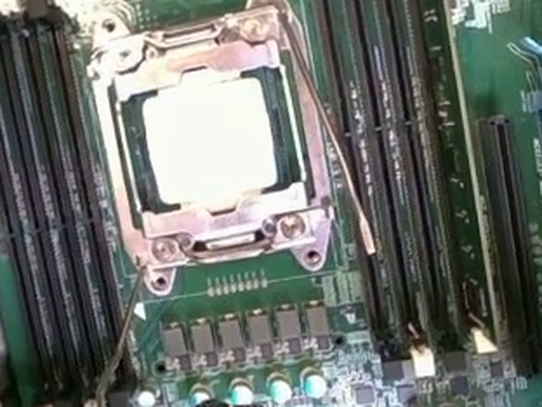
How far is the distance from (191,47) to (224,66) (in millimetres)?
13

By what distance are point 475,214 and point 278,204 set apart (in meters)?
0.062

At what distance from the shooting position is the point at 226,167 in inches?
9.34

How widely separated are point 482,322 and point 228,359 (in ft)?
0.288

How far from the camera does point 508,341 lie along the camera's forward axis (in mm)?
253

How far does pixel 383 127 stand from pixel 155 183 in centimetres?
8.0

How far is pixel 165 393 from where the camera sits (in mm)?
252

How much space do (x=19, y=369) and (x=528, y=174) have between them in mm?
197

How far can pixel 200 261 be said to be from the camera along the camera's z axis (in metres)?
0.241

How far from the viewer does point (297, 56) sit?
22.8 cm

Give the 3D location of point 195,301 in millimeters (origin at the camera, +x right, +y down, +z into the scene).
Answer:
(-28, 36, 249)

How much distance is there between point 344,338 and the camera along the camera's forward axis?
25.2 centimetres

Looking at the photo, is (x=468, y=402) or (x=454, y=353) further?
(x=468, y=402)

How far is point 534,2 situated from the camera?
24.3 cm

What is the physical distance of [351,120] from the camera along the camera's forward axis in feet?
0.789

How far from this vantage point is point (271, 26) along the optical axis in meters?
0.236

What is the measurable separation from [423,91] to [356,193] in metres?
0.041

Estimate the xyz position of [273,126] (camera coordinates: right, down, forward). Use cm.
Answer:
(0.0, -2.7, 23.9)

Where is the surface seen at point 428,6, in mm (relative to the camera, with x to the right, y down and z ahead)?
(49, -62, 226)
